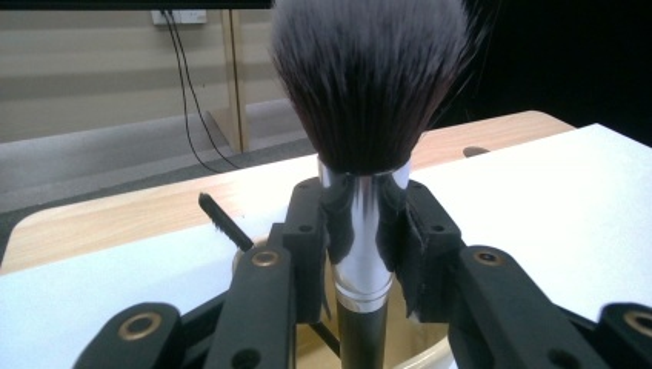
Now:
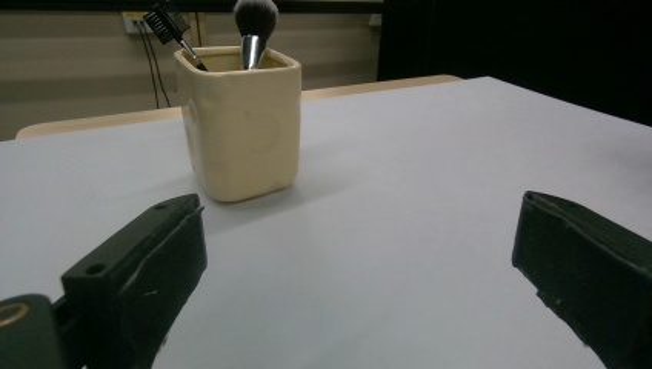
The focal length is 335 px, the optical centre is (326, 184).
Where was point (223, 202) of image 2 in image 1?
out of view
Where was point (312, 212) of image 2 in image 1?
out of view
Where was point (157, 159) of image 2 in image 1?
hidden
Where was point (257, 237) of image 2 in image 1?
out of view
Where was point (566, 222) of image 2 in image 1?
on the gripper
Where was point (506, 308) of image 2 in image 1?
out of view
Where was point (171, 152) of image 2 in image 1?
hidden
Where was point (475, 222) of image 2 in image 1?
out of view
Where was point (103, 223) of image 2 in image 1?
out of view
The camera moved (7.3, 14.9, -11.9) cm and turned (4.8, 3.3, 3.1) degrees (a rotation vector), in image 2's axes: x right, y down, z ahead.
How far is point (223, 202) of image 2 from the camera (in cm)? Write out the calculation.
Match in image 1: out of view, so can't triangulate
Estimated depth: about 28.0 cm
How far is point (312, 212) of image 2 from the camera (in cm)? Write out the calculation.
Match in image 1: out of view, so can't triangulate
Estimated depth: about 27.7 cm
